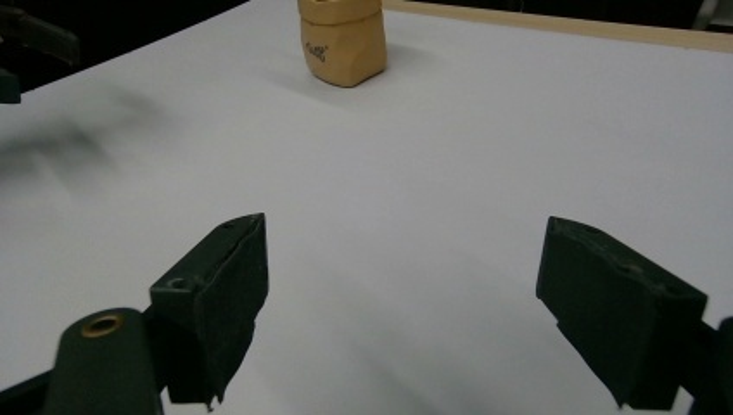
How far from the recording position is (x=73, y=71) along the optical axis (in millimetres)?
563

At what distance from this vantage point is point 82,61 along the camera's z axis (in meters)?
0.568

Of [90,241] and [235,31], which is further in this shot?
[235,31]

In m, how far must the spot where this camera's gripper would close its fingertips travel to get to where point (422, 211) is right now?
0.115

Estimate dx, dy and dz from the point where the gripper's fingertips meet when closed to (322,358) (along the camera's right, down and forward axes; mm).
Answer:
(-29, 62, 58)

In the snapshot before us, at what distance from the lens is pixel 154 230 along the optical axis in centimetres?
25.2

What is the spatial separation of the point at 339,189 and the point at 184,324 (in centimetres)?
19.0

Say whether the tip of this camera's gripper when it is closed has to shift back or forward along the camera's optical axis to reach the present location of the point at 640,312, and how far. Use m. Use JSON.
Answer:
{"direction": "back", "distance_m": 0.046}

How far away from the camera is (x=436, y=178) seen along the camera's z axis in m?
0.244

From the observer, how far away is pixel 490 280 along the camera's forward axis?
18.4 centimetres

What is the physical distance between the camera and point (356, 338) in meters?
0.174

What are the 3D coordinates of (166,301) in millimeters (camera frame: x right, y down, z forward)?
(-34, 16, 64)

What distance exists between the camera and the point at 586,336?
0.079 m

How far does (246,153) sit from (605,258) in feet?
0.902

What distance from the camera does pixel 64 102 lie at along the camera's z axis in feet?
1.422

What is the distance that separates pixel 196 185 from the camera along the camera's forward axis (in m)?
0.281

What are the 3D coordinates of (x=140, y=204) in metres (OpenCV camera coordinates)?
(-0.166, -0.002, 0.275)

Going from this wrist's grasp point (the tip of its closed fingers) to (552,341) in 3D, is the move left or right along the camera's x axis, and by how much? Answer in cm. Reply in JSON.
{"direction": "right", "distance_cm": 7.0}

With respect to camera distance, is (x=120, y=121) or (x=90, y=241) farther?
(x=120, y=121)

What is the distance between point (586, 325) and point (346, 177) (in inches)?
7.72

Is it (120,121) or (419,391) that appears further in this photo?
(120,121)

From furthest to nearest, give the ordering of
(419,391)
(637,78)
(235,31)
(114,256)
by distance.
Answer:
1. (235,31)
2. (637,78)
3. (114,256)
4. (419,391)

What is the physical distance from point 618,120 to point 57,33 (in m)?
0.435

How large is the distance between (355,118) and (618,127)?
0.191 m

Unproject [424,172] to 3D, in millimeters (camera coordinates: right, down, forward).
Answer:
(39, -23, 251)

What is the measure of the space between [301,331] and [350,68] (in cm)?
24.3

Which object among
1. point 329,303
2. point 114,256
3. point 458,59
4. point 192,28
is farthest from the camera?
point 192,28
